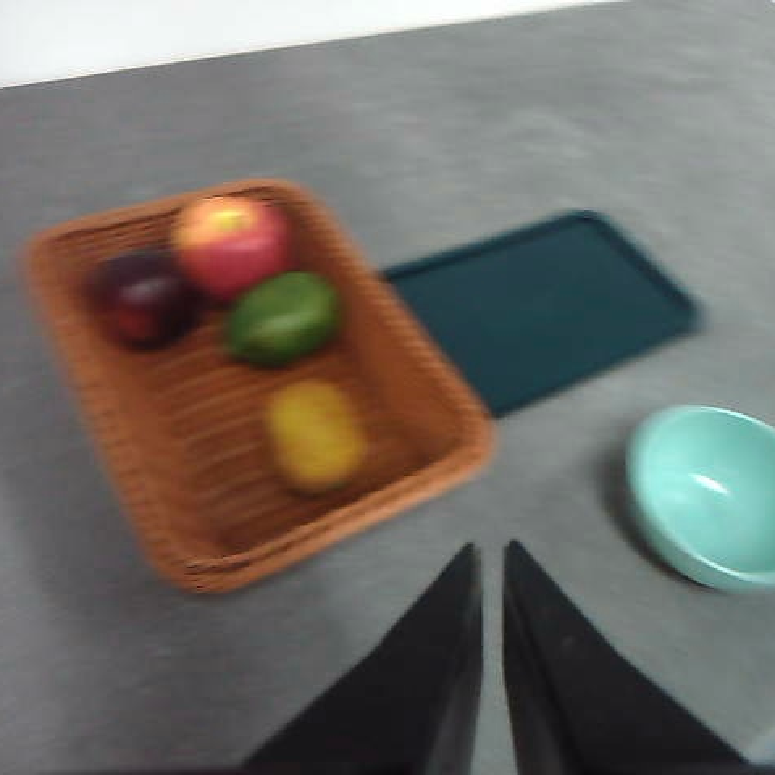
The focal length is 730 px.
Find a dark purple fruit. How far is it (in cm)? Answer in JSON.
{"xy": [146, 302], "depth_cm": 46.5}
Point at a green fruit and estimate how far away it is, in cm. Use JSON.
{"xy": [284, 315], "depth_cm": 47.4}
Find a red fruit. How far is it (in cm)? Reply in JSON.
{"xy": [231, 241], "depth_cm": 48.4}
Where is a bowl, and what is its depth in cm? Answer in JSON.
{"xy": [737, 507], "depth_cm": 48.5}
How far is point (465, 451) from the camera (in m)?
0.419
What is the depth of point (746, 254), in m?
0.686
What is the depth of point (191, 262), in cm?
48.8
